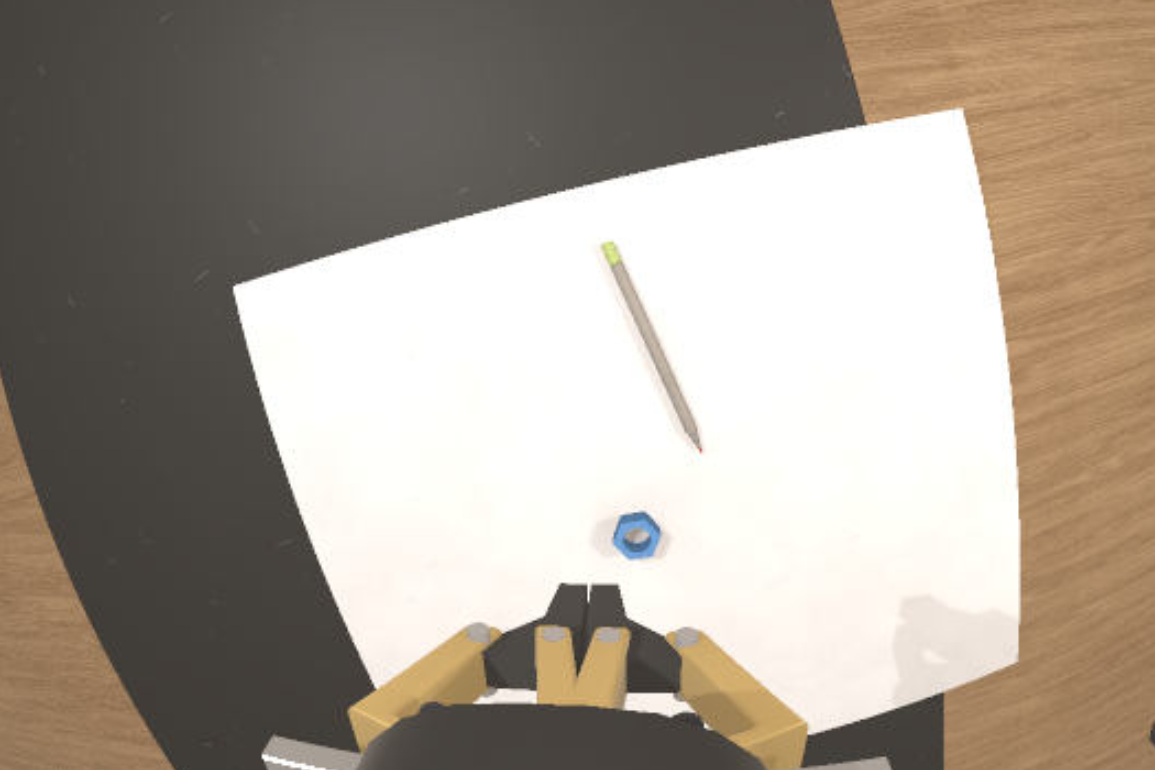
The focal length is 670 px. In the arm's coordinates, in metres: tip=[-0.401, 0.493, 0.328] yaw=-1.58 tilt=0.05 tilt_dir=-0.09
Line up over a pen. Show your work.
Pen: at (652, 342)
Spot straight below the gripper: (614, 378)
Gap right in the image ≈ 0.022 m
Gap up in the image ≈ 0.022 m
Image right, in the arm's axes = (cos(yaw), sin(yaw)) = (cos(-1.58), sin(-1.58)) = (-0.009, -1.000)
Image up, in the arm's axes = (-sin(yaw), cos(yaw)) = (1.000, -0.009)
Move = gap right × image right + gap up × image up = 0.022 × (-0.009, -1.000) + 0.022 × (1.000, -0.009) = (0.022, -0.022) m
New position = tip + move = (-0.401, 0.493) + (0.022, -0.022) = (-0.379, 0.471) m
Distance to move = √(0.022² + (-0.022)²) = 0.031 m
Lined up before moving (within 0.02 m)? 0.031 ≥ 0.02, so no
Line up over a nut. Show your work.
Nut: at (643, 546)
Spot straight below the gripper: (614, 378)
Gap right in the image ≈ 0.018 m
Gap up in the image ≈ -0.106 m
Image right, in the arm's axes = (cos(yaw), sin(yaw)) = (cos(-1.58), sin(-1.58)) = (-0.009, -1.000)
Image up, in the arm's axes = (-sin(yaw), cos(yaw)) = (1.000, -0.009)
Move = gap right × image right + gap up × image up = 0.018 × (-0.009, -1.000) + (-0.106) × (1.000, -0.009) = (-0.106, -0.017) m
New position = tip + move = (-0.401, 0.493) + (-0.106, -0.017) = (-0.507, 0.476) m
Distance to move = √((-0.106)² + (-0.017)²) = 0.107 m
Lined up before moving (within 0.02 m)? 0.107 ≥ 0.02, so no
